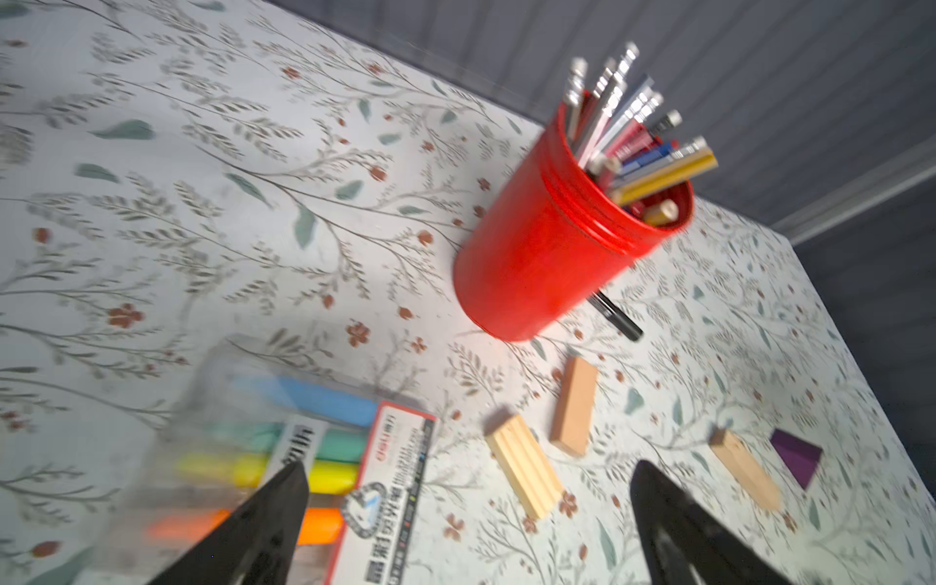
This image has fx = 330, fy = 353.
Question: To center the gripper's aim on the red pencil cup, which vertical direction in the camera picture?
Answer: Up.

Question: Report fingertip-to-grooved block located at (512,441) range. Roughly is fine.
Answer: Approximately 16 cm.

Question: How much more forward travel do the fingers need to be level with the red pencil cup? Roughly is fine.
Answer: Approximately 12 cm.

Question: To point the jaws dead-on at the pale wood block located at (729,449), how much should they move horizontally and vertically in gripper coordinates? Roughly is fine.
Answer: Right by 26 cm / down by 19 cm.

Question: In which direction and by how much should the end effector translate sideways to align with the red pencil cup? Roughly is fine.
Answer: Right by 5 cm.

